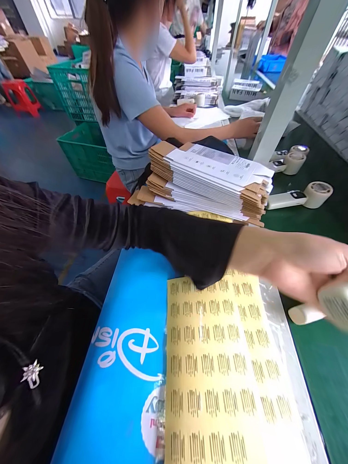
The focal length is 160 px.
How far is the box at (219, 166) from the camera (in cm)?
38.6
